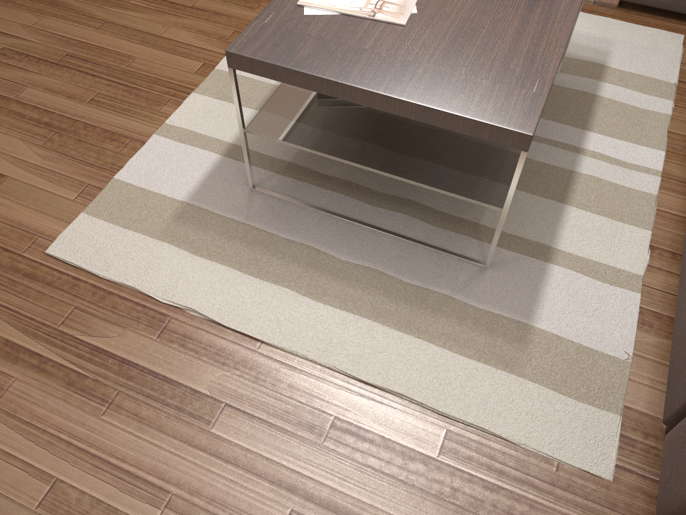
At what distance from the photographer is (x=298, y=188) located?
6.85ft

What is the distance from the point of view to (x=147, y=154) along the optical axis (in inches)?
86.1

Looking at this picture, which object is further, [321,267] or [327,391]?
[321,267]

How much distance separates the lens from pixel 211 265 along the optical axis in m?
1.89

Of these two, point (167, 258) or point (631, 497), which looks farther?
point (167, 258)

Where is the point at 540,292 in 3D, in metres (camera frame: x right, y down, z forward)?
(0.60, 0.11, 1.83)

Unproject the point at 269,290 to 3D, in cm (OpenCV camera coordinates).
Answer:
(-22, 10, 183)

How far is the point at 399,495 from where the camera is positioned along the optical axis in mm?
1479

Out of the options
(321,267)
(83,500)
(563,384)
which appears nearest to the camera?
(83,500)

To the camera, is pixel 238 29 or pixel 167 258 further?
pixel 238 29

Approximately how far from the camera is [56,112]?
234 centimetres

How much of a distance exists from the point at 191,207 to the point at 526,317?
115 cm

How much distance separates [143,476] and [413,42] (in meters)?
1.35

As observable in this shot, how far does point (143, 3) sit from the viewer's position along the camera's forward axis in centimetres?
281

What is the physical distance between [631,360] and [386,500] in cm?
81

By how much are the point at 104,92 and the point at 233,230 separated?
95 centimetres

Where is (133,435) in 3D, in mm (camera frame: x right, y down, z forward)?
(-550, 467, 1568)

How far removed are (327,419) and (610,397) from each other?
771 mm

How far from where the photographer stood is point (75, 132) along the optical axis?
7.45 feet

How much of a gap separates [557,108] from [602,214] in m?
0.55

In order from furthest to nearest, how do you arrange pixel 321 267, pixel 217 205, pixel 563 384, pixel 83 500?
1. pixel 217 205
2. pixel 321 267
3. pixel 563 384
4. pixel 83 500

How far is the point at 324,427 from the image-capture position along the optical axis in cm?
158

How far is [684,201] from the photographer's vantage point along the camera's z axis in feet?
6.77
